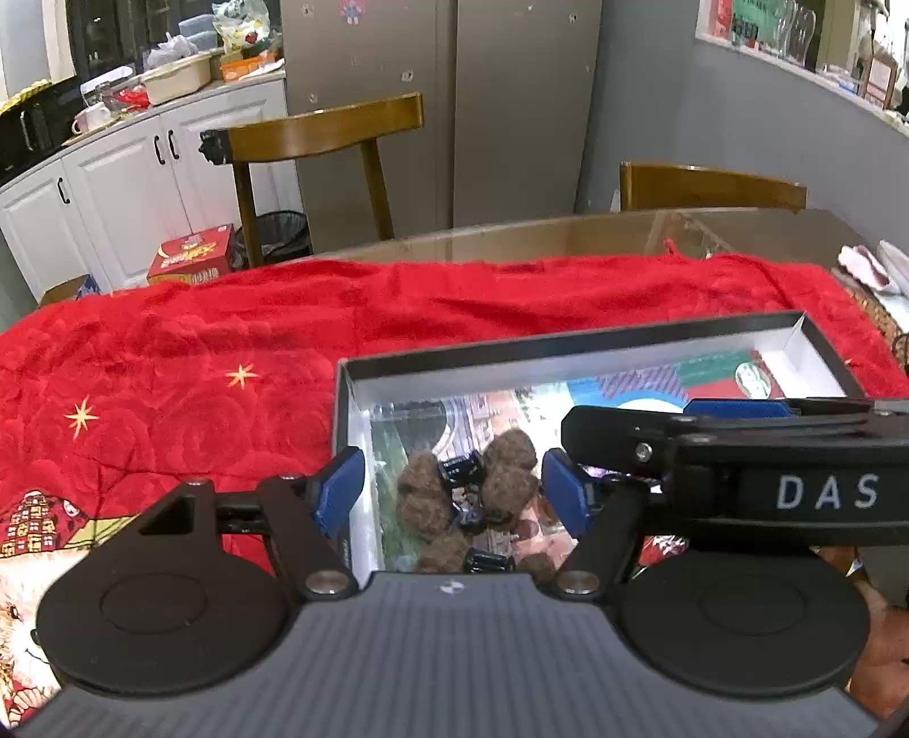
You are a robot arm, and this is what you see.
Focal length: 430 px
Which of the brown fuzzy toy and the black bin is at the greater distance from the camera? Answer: black bin
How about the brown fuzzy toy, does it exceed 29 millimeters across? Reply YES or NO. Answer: NO
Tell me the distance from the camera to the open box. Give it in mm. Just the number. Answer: 218
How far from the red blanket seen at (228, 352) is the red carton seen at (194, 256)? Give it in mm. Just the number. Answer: 1318
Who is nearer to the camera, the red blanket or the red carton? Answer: red blanket
